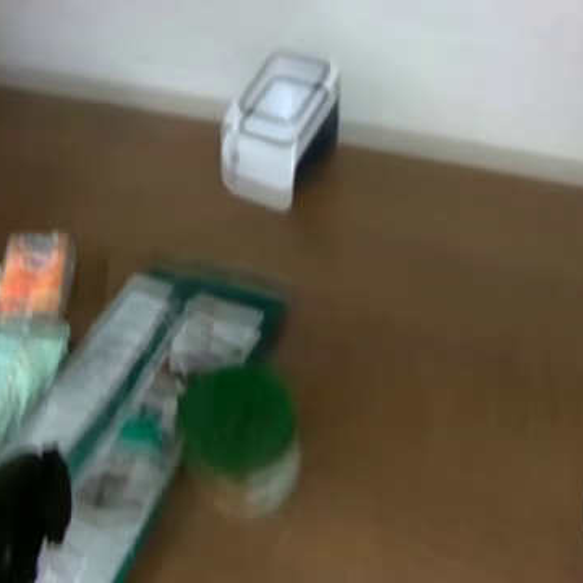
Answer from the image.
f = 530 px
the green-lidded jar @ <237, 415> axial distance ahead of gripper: 16.5 centimeters
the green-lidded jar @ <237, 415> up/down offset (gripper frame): Down 11.4 centimeters
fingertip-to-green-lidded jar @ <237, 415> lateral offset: Left 4.3 centimeters
